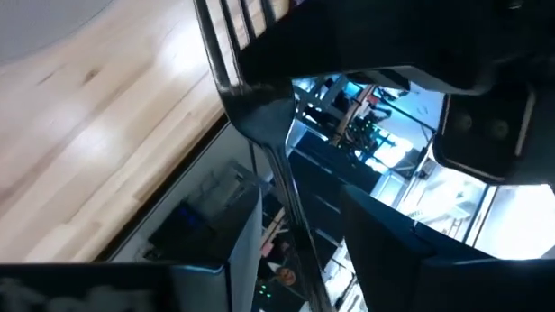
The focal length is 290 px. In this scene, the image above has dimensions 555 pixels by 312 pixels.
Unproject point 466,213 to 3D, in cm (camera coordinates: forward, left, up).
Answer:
(413.7, -269.2, -81.5)

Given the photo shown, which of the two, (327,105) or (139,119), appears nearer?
(139,119)

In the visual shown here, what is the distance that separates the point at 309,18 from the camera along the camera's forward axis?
0.316ft

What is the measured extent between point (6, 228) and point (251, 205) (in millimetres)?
363

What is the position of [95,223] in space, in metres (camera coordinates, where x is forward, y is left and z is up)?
(0.436, 0.270, -0.100)

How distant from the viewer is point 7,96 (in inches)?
9.44

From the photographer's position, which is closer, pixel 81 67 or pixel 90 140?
pixel 81 67

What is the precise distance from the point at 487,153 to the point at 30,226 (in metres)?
0.439

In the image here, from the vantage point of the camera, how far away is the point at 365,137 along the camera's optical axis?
13.510ft

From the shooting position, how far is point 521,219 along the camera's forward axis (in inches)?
103.58

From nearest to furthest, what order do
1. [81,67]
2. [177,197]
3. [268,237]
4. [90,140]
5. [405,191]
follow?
[81,67] < [90,140] < [177,197] < [268,237] < [405,191]

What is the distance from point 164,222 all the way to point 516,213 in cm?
328.6

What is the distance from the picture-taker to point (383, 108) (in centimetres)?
407.8

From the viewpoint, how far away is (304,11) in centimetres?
9.6

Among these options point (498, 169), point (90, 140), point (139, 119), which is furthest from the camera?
point (139, 119)

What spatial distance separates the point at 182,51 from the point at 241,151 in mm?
3077

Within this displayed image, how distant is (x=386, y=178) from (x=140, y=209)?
4.424 meters

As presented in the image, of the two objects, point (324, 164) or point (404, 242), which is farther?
point (324, 164)

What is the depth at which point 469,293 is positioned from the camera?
0.045 meters

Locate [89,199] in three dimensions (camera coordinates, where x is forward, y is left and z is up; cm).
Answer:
(39.6, 25.4, -5.9)

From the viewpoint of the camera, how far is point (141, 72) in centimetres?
34.8

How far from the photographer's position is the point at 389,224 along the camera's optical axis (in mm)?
74

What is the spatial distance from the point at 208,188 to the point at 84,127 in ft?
9.655
